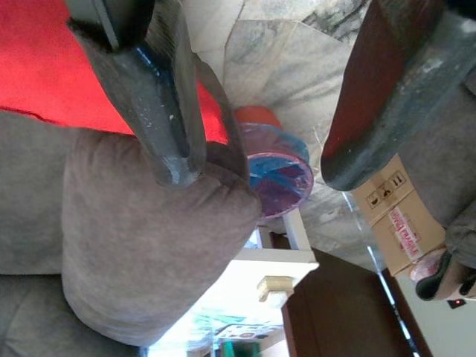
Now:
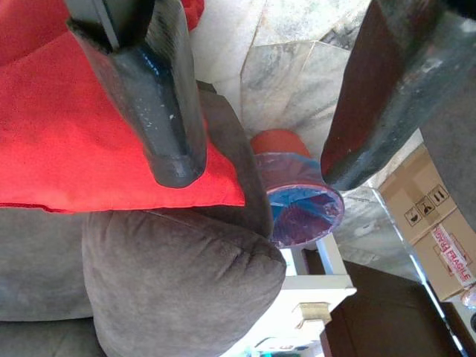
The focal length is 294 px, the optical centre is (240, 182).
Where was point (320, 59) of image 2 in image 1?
[301, 40]
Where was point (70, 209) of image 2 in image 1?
[62, 121]
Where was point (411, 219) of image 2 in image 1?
[372, 202]
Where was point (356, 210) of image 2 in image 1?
[323, 196]
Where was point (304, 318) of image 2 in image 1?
[269, 290]
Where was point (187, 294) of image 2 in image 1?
[168, 217]
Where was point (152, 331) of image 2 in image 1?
[129, 262]
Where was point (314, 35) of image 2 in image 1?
[297, 15]
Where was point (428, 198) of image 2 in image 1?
[387, 183]
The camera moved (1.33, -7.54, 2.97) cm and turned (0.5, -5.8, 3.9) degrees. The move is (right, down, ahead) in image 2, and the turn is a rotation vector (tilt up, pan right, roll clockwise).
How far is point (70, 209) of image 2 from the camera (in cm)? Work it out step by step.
In image 1: (62, 121)
Lens distortion: small
Without the rotation = (62, 121) rotated by (-0.5, 5.8, -3.9) degrees = (97, 137)
Disparity in y = 137 − 209 = -72 px
Pixels from centre = 137 − 182 = -45 px
Depth = (focal length × move down − pixels from centre × move ahead) / disparity = (294 × (-7.54) − (-45) × 2.97) / (-72) = (-2216.76 − (-133.65)) / (-72) = -2083.11 / (-72) = 28.9 cm
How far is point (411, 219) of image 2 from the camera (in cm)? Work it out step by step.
In image 1: (372, 202)
Lens distortion: small
Without the rotation = (372, 202) rotated by (-0.5, 5.8, -3.9) degrees = (411, 195)
Disparity in y = 195 − 219 = -24 px
Pixels from centre = 195 − 182 = 13 px
Depth = (focal length × move down − pixels from centre × move ahead) / disparity = (294 × (-7.54) − 13 × 2.97) / (-24) = (-2216.76 − 38.61) / (-24) = -2255.37 / (-24) = 94.0 cm
